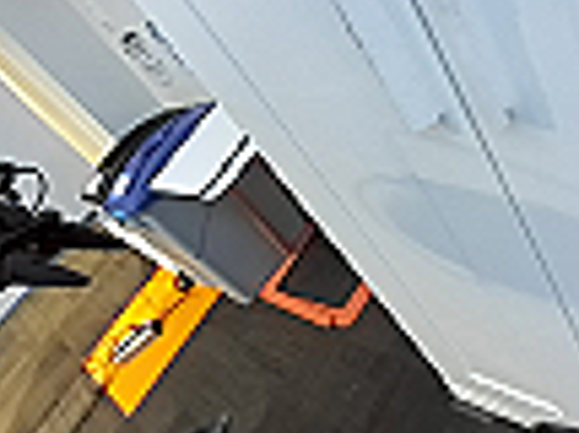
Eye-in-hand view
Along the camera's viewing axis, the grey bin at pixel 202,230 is one hundred sixty-four centimetres out.
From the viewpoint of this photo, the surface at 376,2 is thirty-nine centimetres away.
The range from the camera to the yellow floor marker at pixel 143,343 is two hundred four centimetres.
